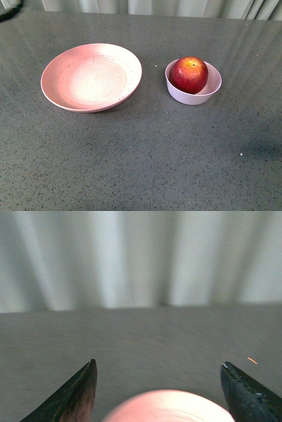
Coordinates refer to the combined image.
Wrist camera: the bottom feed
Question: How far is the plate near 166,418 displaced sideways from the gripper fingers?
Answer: Right: 3.6 centimetres.

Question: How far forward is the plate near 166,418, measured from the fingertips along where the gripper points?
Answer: 12.0 centimetres.

